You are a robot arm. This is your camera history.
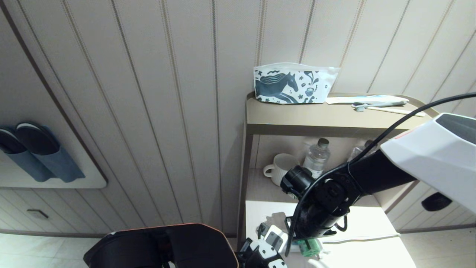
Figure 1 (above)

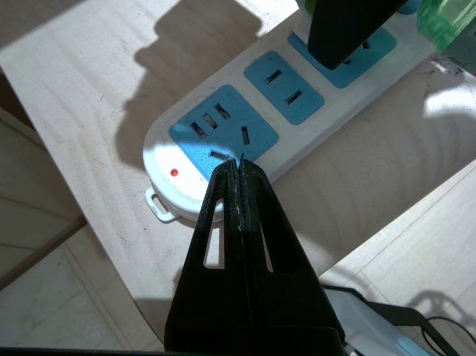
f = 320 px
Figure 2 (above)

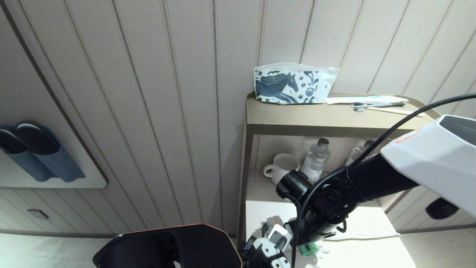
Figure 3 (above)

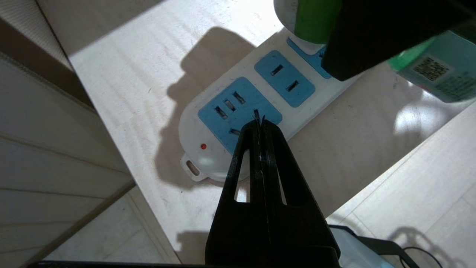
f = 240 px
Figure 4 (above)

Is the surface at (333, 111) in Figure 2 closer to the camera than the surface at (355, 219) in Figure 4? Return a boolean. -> true
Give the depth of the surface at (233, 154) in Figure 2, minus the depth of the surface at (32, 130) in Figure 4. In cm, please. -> -29.4
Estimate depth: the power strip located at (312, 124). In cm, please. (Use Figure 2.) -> 14.4
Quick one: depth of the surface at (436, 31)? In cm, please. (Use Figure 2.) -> 9.8
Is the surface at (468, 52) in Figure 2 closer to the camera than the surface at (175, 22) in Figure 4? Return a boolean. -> true
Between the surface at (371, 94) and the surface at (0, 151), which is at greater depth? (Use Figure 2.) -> surface at (0, 151)
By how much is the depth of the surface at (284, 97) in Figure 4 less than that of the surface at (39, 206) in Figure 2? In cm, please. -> 52.4
